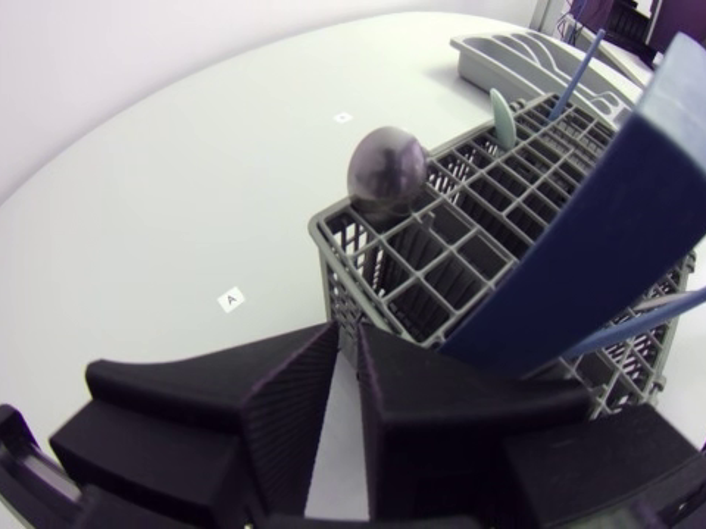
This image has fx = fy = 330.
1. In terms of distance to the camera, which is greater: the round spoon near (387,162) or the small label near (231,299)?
small label
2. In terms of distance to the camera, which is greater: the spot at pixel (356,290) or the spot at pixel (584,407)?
spot at pixel (356,290)
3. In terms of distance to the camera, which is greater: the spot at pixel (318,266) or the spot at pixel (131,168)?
spot at pixel (131,168)
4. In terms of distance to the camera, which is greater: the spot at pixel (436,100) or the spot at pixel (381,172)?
spot at pixel (436,100)
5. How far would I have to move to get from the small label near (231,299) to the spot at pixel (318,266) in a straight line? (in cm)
7.0
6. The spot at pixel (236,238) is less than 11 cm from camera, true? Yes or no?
No.
